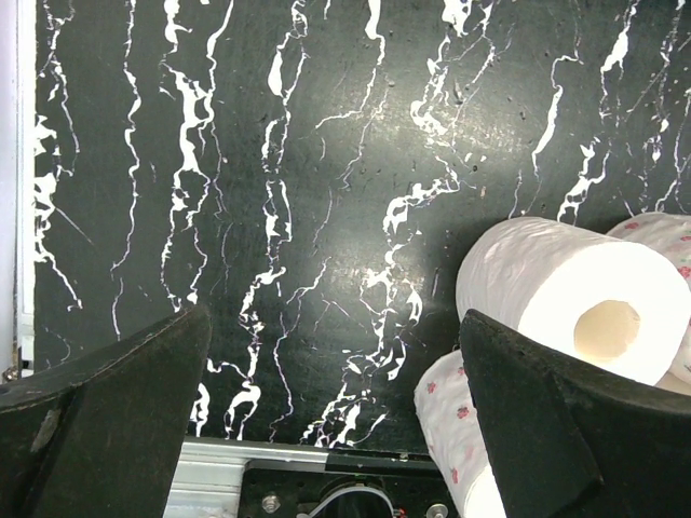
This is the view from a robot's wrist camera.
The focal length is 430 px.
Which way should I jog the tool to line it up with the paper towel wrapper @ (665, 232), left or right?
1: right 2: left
1
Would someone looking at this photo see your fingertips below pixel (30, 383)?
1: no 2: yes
1
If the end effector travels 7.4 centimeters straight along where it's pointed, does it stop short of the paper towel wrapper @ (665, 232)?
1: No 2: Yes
2
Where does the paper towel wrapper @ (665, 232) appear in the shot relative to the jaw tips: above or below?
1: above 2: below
1
